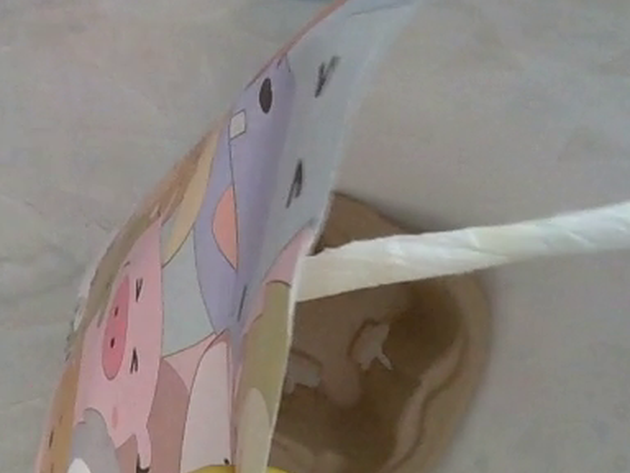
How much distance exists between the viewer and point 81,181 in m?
0.40

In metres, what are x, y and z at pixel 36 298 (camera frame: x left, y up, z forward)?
(0.163, -0.036, 0.360)

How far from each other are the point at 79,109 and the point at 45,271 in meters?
0.12

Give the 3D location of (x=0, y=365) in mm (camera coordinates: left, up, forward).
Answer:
(175, -72, 339)

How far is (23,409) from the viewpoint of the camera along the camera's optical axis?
0.33 metres

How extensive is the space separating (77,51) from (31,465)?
27.6 centimetres

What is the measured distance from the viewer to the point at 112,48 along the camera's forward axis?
444mm

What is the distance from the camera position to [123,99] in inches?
16.95

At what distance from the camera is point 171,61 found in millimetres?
453

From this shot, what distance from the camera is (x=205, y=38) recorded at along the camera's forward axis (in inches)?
18.48

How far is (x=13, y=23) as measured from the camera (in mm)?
431

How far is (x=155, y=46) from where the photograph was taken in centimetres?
45.5

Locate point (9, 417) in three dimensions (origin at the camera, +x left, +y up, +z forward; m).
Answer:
(0.166, -0.099, 0.330)

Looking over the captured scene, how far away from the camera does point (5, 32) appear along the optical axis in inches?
16.79
